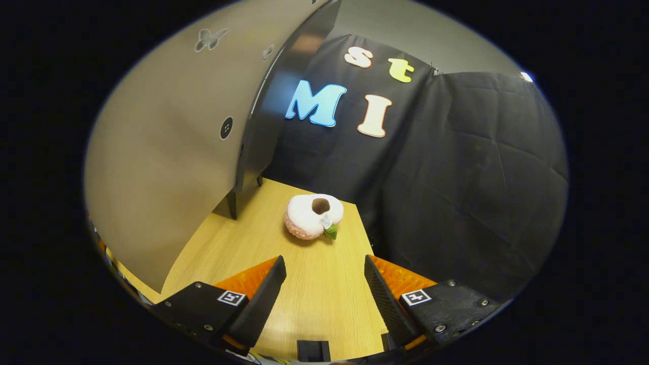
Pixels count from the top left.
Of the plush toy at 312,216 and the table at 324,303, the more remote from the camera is the plush toy.
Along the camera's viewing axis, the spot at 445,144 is 0.64 m out.
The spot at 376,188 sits 0.90 m from the camera.
